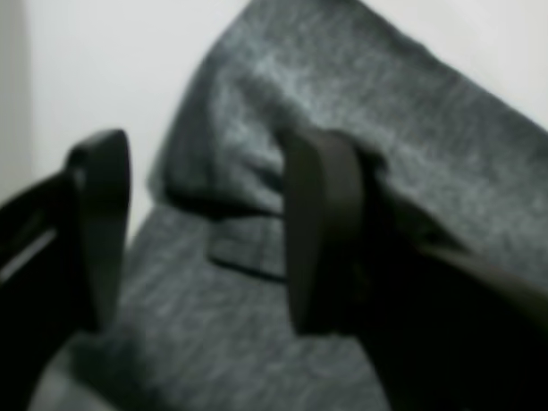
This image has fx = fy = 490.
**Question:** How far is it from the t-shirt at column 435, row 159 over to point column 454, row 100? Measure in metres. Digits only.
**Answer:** 0.030

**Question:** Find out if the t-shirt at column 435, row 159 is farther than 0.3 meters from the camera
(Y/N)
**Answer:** N

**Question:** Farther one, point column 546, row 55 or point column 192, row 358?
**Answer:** point column 546, row 55

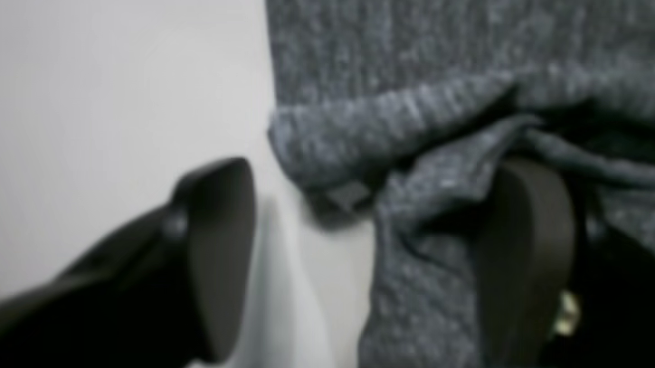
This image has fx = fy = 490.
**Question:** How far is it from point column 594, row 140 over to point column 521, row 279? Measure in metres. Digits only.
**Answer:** 0.043

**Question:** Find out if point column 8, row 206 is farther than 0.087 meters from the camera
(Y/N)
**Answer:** Y

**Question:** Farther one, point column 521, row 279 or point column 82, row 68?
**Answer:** point column 82, row 68

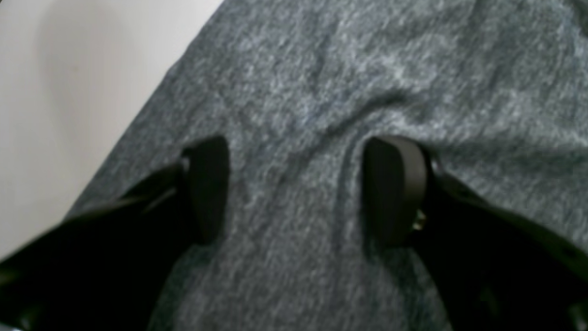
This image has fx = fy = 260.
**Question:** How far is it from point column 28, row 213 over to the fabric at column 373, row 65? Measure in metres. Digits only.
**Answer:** 0.198

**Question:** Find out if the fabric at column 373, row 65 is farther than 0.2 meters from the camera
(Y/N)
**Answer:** N

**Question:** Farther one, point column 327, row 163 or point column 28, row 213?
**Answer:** point column 28, row 213

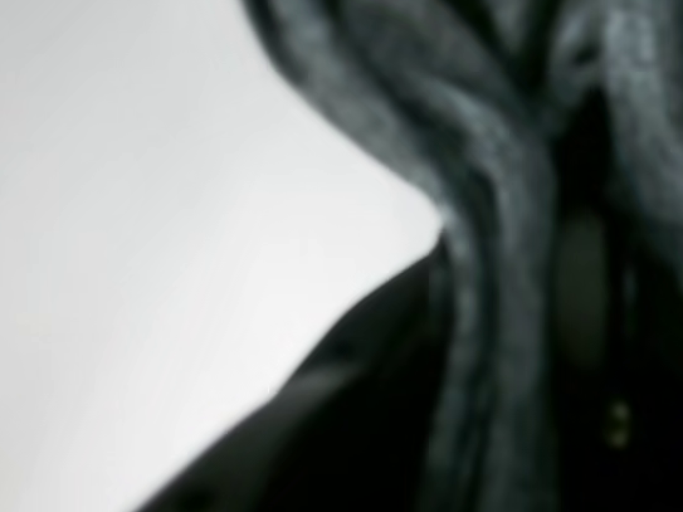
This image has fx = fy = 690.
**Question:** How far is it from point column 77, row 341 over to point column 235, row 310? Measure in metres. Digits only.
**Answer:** 0.035

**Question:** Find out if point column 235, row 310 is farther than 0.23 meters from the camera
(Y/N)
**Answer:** N

